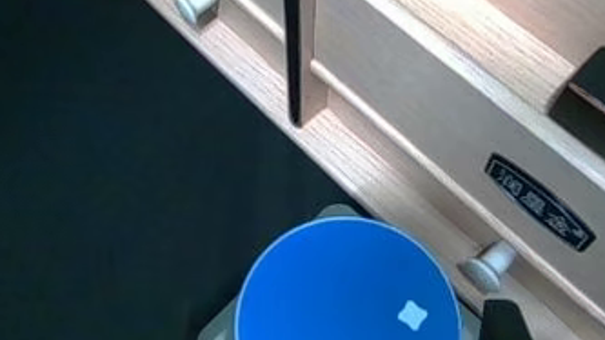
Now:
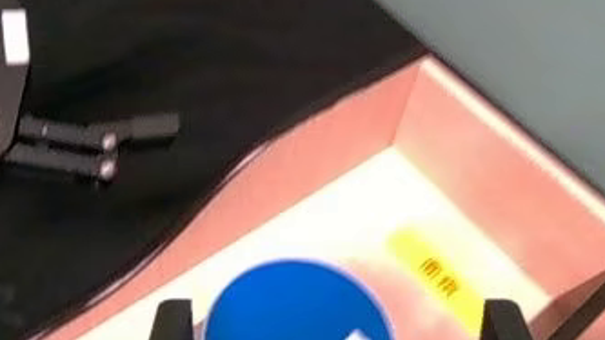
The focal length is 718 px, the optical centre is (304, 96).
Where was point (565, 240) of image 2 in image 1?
out of view
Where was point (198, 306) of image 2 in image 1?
out of view
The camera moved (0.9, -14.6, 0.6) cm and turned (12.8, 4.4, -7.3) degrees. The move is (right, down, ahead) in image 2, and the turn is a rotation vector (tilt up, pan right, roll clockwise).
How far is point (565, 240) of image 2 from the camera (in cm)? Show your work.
Match in image 1: out of view, so can't triangulate
Depth by eye: about 25.9 cm
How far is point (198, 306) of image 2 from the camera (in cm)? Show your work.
Match in image 1: out of view, so can't triangulate
Depth by eye: about 25.8 cm
